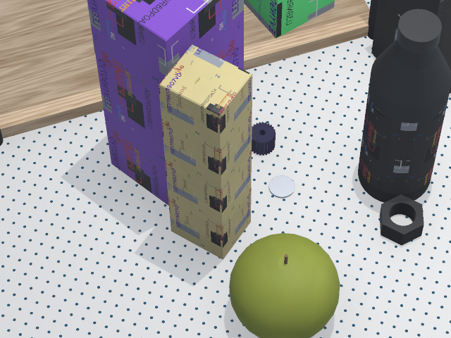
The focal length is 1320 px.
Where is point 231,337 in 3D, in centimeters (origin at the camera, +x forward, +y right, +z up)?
(99.2, 0.4, -12.7)

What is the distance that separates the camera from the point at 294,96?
1117 mm

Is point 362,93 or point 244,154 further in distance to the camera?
point 362,93

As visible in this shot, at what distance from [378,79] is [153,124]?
0.551 feet

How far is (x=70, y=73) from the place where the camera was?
3.662 feet

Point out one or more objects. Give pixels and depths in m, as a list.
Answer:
- bottle [405, 110]: 0.952 m
- box [208, 149]: 0.913 m

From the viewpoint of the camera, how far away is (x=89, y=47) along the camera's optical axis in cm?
113.2

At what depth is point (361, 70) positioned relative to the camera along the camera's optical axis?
1.132 m

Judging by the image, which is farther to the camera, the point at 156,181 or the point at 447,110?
the point at 447,110

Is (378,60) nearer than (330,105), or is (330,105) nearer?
(378,60)

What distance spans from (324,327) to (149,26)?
0.274 meters

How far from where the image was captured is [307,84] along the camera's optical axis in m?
1.125

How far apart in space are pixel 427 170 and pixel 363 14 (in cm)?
18.4

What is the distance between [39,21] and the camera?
1.149 meters

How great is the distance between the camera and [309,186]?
106.7cm

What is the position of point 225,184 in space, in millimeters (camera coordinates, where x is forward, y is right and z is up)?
(947, 0, -11)

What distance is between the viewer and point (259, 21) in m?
1.146

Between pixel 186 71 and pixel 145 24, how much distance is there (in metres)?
0.042
